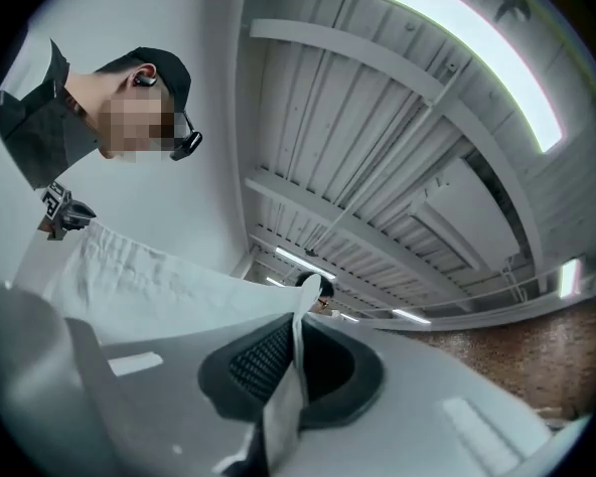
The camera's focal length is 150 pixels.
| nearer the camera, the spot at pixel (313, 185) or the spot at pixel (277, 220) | spot at pixel (313, 185) |
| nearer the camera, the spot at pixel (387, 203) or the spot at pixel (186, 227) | spot at pixel (186, 227) |
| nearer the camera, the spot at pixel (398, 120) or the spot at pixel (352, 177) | spot at pixel (398, 120) |
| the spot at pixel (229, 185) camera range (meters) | 2.04 |
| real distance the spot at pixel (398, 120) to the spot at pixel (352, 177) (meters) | 0.84 |
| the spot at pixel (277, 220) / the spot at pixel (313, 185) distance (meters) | 1.48 |
